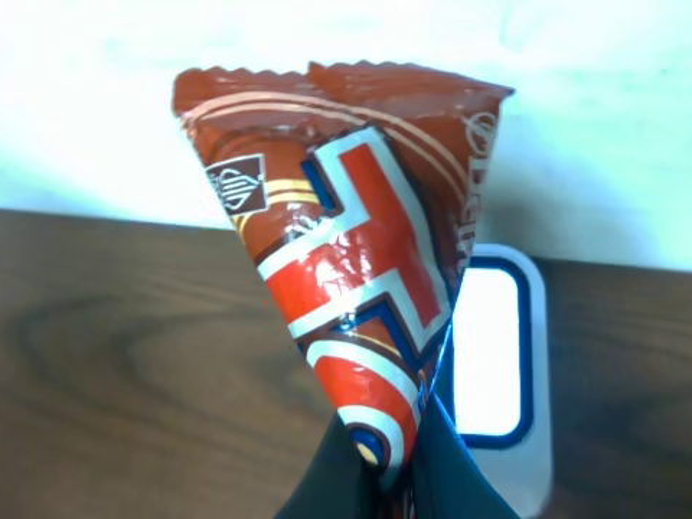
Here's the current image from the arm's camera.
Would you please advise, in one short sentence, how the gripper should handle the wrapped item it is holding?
Please hold it gently but securely, so the wrapper does not tear and the contents are not crushed.
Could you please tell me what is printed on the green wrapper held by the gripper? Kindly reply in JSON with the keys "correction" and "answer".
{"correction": "The wrapper is brown, not green.", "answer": "It has a bold red design outlined in white and dark blue."}
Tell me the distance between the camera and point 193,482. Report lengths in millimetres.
267
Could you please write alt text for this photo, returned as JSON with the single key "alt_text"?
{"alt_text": "A gripper holds a shiny brown, red and white wrapper above a dark wood-grain surface, with a white and blue rounded object behind it."}
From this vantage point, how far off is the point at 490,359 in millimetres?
201
